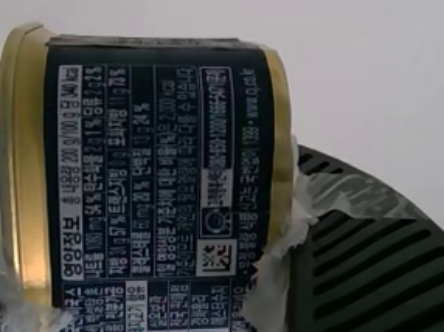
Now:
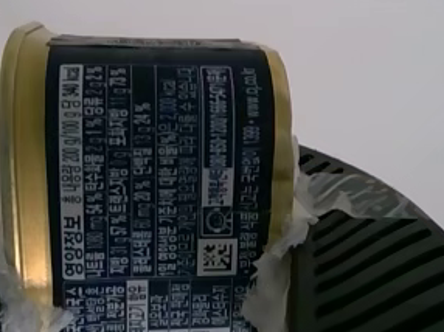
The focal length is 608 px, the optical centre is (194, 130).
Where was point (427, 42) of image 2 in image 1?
[418, 9]
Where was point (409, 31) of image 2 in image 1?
out of view
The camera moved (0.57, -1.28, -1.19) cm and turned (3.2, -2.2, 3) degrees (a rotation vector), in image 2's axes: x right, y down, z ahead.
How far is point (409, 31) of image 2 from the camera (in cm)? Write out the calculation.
Match in image 1: out of view, so can't triangulate
Depth ≈ 72.0 cm
